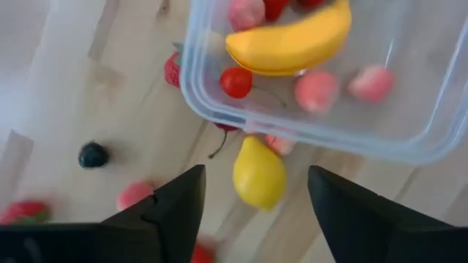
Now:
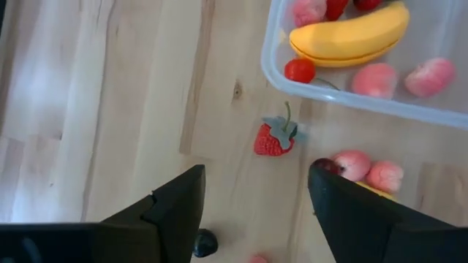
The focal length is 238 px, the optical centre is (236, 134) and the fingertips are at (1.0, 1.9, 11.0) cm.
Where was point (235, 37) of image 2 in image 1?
out of view
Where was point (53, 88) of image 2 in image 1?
out of view
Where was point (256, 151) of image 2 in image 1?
[166, 79]
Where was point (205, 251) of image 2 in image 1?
[93, 163]
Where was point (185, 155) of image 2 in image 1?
[94, 60]
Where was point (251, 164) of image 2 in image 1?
[161, 92]
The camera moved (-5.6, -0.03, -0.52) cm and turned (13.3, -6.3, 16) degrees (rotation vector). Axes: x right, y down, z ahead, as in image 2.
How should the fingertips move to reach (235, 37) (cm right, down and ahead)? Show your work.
Match in image 1: out of view, so can't triangulate
Depth: about 21.9 cm
Right of the camera = (x - centre x) * depth / focal length = (235 - 236) * 21.9 / 238 = -0.1 cm
Down from the camera = (y - centre y) * depth / focal length = (37 - 134) * 21.9 / 238 = -8.9 cm
Offset = (right, down, depth) - fingertips = (-0.1, -8.9, 21.9) - (1.0, 1.9, 11.0) = (-1.1, -10.8, 10.9) cm
Would the fingertips close on that exact spot? no
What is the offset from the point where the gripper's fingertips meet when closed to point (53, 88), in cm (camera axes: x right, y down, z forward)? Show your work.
Match in image 1: out of view, so can't triangulate
Depth: about 24.1 cm
Right of the camera: about -18.8 cm
Down from the camera: about -4.7 cm
Offset = (right, down, depth) - fingertips = (-18.8, -4.7, 24.1) - (1.0, 1.9, 11.0) = (-19.8, -6.6, 13.1) cm
Would the fingertips close on that exact spot? no
